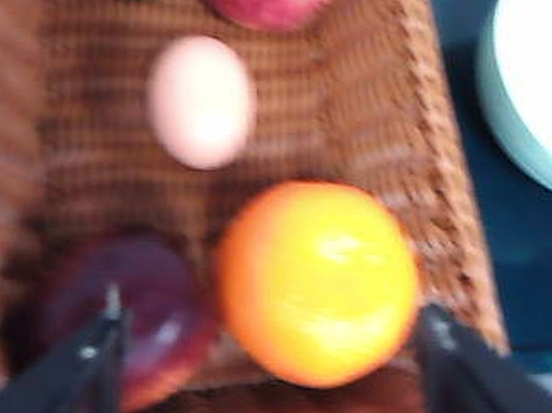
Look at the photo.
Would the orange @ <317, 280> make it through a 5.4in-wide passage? Yep.
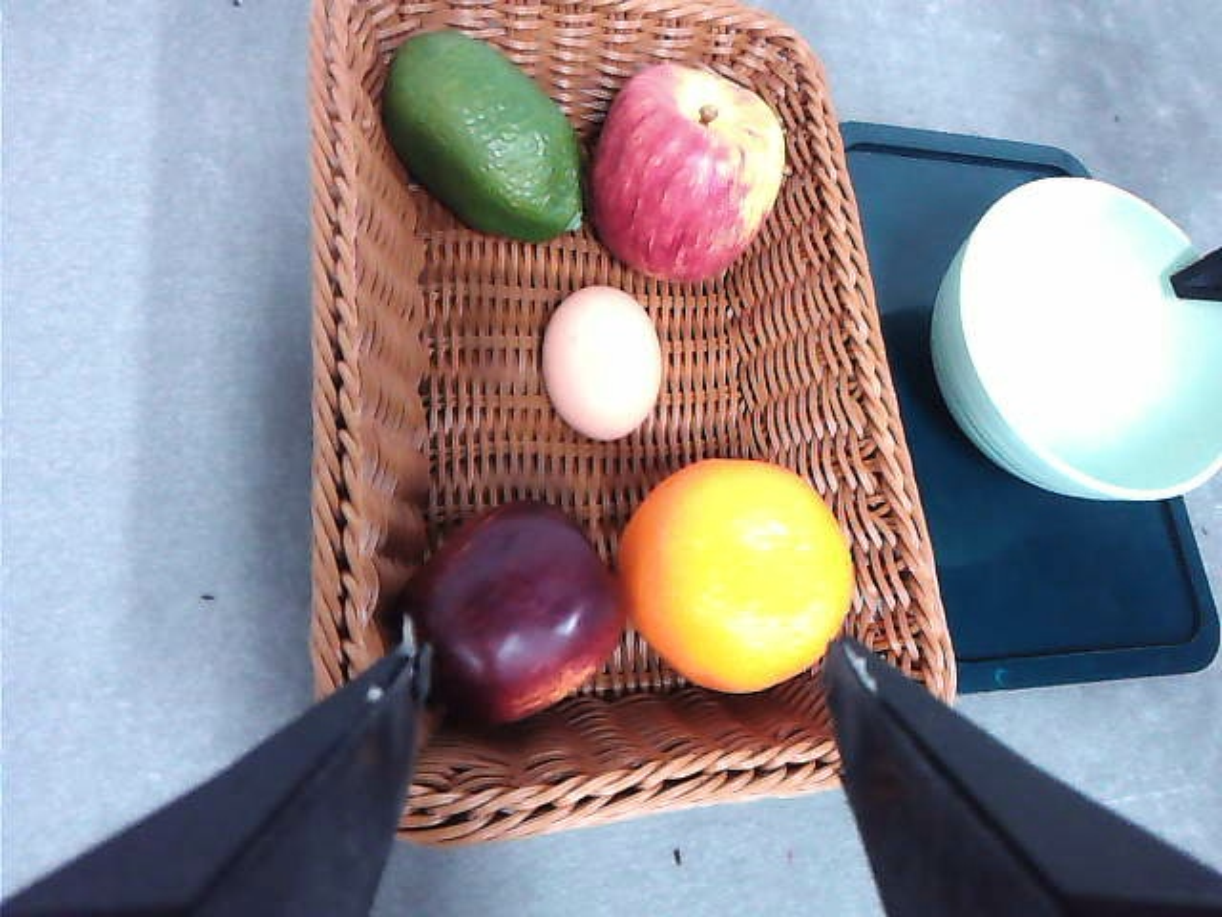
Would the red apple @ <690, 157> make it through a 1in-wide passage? Nope.
